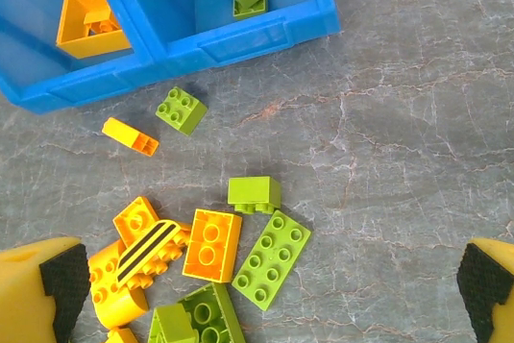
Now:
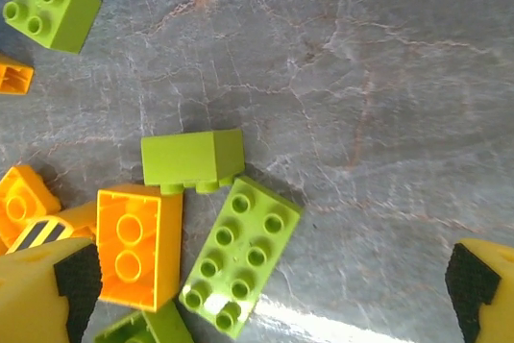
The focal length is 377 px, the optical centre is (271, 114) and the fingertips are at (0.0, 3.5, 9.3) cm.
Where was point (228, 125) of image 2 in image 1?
[273, 182]
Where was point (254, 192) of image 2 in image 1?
[285, 217]
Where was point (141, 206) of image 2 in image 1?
[221, 219]
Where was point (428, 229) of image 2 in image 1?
[383, 246]
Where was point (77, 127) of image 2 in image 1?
[180, 178]
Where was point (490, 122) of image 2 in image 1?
[416, 187]
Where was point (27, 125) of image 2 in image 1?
[147, 175]
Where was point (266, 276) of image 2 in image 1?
[288, 269]
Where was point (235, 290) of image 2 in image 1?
[269, 275]
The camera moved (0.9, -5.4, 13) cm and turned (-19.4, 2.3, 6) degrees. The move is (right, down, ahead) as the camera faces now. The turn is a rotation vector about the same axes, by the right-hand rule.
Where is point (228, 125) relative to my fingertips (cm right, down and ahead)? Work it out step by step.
In image 1: (273, 182)
Lens distortion: small
With the camera's turn undone = (273, 182) rotated by (19.4, -2.3, -6) degrees = (258, 54)
Disparity in y = 54 - 125 = -71 px
Pixels from centre = 54 - 114 = -60 px
Depth = (focal length * move down - pixels from centre * move ahead) / disparity = (377 * (-5.4) - (-60) * 13) / (-71) = (-2035.8 - (-780)) / (-71) = -1255.8 / (-71) = 17.7 cm
Right of the camera = (x - centre x) * depth / focal length = (228 - 271) * 17.7 / 377 = -2.0 cm
Down from the camera = (y - centre y) * depth / focal length = (125 - 114) * 17.7 / 377 = 0.5 cm
Offset = (right, down, depth) - fingertips = (-2.0, 0.5, 17.7) - (0.0, 3.5, 9.3) = (-2.0, -3.0, 8.4) cm
Between the fingers? no
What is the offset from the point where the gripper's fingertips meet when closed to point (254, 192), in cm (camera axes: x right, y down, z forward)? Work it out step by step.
In image 1: (285, 217)
Lens distortion: small
With the camera's turn undone = (285, 217) rotated by (19.4, -2.3, -6) degrees = (273, 86)
Disparity in y = 86 - 192 = -106 px
Pixels from centre = 86 - 114 = -28 px
Depth = (focal length * move down - pixels from centre * move ahead) / disparity = (377 * (-5.4) - (-28) * 13) / (-106) = (-2035.8 - (-364)) / (-106) = -1671.8 / (-106) = 15.8 cm
Right of the camera = (x - centre x) * depth / focal length = (254 - 271) * 15.8 / 377 = -0.7 cm
Down from the camera = (y - centre y) * depth / focal length = (192 - 114) * 15.8 / 377 = 3.3 cm
Offset = (right, down, depth) - fingertips = (-0.7, 3.3, 15.8) - (0.0, 3.5, 9.3) = (-0.7, -0.2, 6.5) cm
Between the fingers? no
